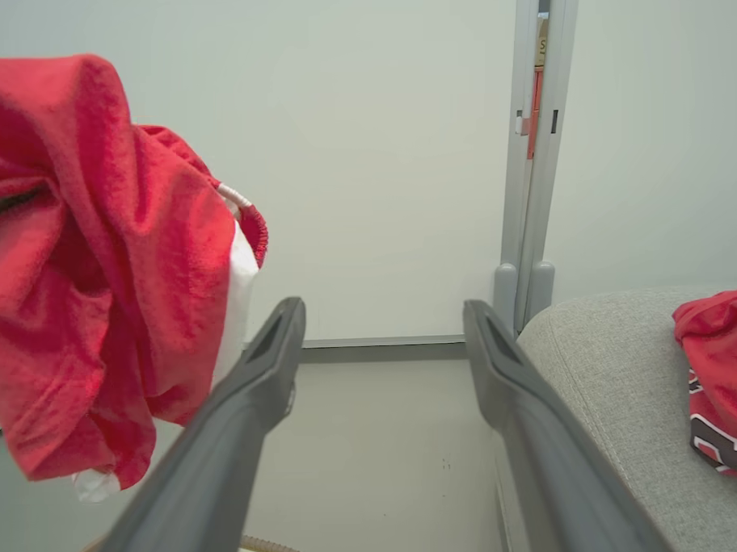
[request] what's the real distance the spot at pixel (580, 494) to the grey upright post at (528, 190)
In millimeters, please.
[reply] About 676 millimeters.
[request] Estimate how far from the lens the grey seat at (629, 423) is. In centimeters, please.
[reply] About 27.5 centimeters.
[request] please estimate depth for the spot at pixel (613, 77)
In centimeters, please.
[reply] About 57.2 centimeters.
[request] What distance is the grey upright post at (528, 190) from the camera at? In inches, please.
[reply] About 26.2 inches.
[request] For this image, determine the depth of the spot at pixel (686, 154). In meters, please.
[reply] About 0.611 meters.
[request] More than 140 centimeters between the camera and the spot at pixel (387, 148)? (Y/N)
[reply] N.
